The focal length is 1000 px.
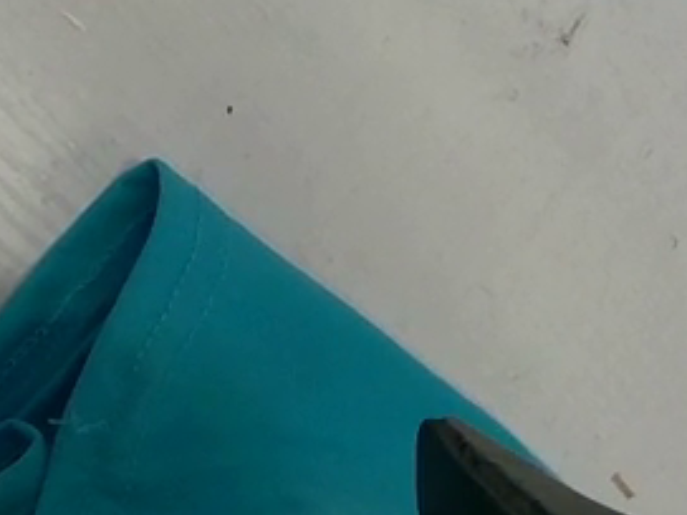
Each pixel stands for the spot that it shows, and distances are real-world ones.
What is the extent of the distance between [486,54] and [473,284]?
56 millimetres

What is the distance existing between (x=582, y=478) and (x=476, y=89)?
4.30 inches

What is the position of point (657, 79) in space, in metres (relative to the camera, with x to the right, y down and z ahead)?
(0.082, -0.047, 0.281)

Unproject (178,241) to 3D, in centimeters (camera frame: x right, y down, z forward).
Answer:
(-3.4, -0.3, 20.5)

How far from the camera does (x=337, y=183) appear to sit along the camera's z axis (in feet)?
0.767

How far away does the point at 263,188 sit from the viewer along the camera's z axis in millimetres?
224

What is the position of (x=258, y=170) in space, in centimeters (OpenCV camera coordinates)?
(-1.9, -1.9, 22.3)

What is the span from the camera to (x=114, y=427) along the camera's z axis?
0.657ft

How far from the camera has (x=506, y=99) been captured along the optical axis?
0.256m

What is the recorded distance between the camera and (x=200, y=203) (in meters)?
0.210

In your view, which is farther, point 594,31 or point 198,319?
point 594,31

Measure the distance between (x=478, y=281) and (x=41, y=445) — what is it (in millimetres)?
117

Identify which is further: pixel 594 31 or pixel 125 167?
pixel 594 31

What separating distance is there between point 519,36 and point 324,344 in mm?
93

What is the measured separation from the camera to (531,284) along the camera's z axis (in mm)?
264

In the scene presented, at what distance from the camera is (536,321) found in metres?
0.266

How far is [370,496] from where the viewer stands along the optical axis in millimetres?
231

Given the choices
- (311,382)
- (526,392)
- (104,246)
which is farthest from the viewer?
(526,392)

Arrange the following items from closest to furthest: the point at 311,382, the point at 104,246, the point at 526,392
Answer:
the point at 104,246 → the point at 311,382 → the point at 526,392

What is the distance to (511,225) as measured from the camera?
0.852ft

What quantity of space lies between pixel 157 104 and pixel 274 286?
0.046m

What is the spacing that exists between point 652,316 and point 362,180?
10.0cm
